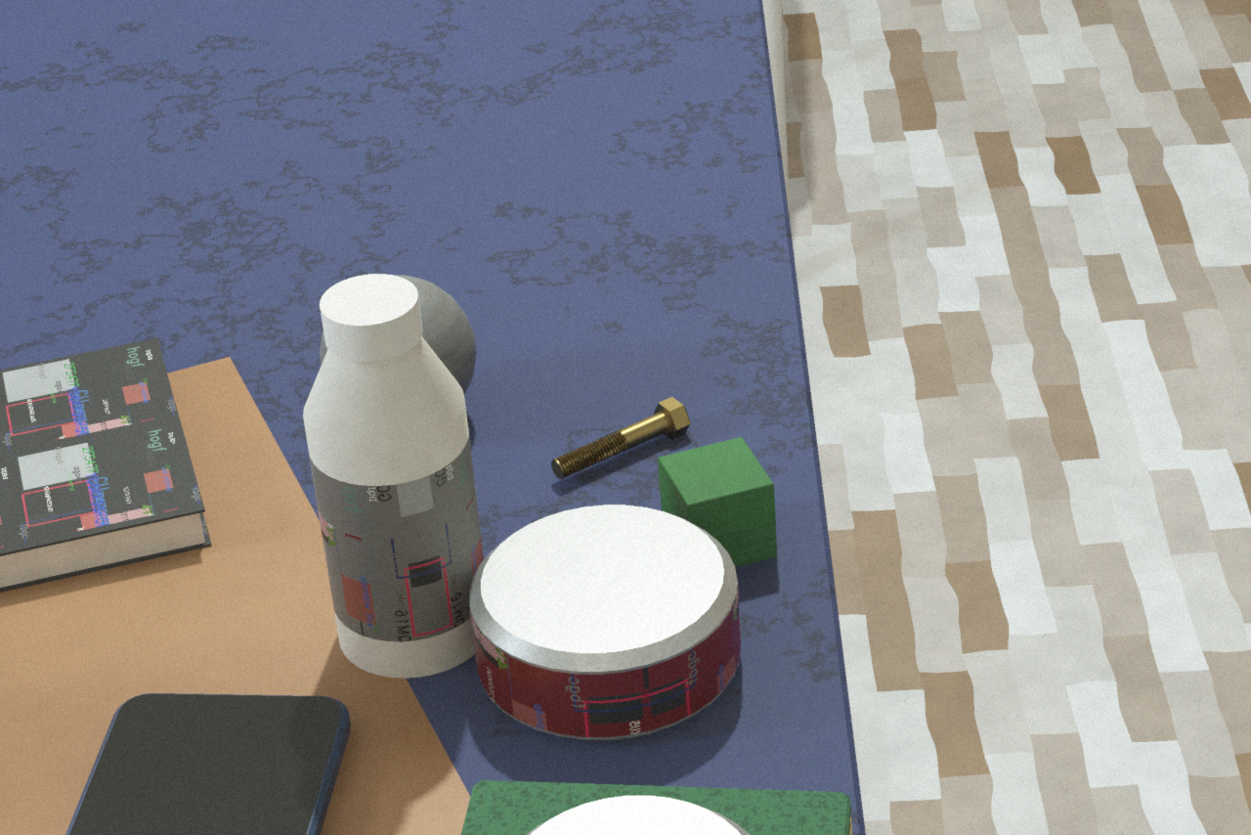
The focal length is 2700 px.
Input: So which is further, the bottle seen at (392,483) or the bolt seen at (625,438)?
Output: the bolt
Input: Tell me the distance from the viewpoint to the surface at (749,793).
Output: 75.5 cm
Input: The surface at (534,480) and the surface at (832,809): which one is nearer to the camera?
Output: the surface at (832,809)
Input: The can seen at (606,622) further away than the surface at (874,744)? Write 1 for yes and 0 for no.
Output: 0
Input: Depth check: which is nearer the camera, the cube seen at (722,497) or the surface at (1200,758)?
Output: the cube seen at (722,497)
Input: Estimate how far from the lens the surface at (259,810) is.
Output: 81.1 cm
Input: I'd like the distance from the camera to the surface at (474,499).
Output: 86.0 cm
